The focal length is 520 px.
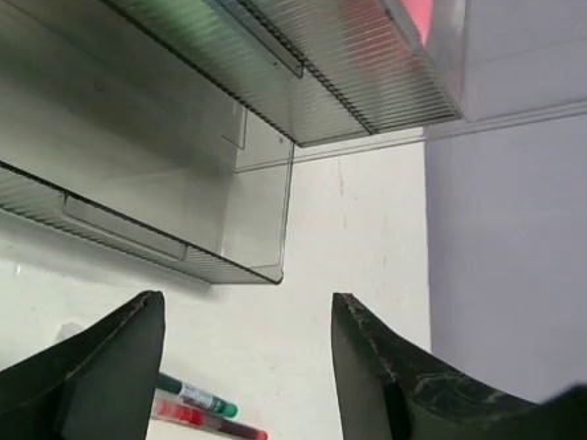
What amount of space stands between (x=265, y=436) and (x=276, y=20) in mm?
278

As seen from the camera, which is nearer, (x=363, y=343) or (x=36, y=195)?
(x=363, y=343)

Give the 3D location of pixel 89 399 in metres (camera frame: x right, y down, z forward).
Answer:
(-0.034, 0.030, 0.083)

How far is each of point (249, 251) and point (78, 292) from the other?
125 mm

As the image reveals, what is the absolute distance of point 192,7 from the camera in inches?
8.54

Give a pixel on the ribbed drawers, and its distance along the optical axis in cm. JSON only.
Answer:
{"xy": [155, 186], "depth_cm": 30.7}

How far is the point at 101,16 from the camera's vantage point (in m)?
0.284

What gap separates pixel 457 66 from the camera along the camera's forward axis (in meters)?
0.291

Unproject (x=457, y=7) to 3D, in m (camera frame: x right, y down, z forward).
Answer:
(0.090, -0.116, 0.295)

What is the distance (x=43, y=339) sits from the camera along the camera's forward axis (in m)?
0.234

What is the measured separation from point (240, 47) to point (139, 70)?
9.1 cm

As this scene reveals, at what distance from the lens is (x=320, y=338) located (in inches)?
18.11

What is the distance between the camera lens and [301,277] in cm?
44.3

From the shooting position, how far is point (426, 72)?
25.8 centimetres

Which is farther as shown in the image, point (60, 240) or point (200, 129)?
point (200, 129)

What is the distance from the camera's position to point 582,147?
715 mm

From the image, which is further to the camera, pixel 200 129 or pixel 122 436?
pixel 200 129

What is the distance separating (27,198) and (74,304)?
0.219 ft
